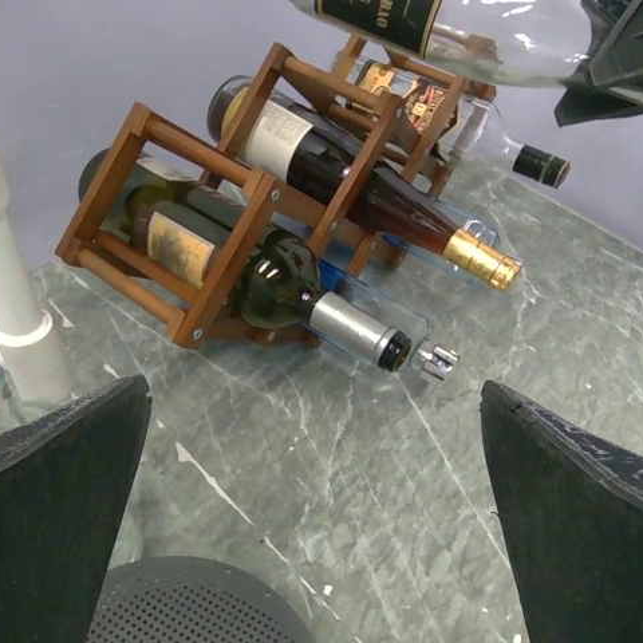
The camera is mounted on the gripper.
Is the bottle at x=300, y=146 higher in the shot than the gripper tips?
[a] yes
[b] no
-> a
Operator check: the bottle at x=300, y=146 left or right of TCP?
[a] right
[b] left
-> b
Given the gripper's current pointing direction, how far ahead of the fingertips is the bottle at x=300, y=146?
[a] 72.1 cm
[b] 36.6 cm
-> b
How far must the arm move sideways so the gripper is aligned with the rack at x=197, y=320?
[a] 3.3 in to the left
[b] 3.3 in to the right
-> a
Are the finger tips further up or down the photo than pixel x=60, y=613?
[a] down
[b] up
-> b
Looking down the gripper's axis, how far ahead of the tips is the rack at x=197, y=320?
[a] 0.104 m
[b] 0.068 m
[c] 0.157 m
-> c
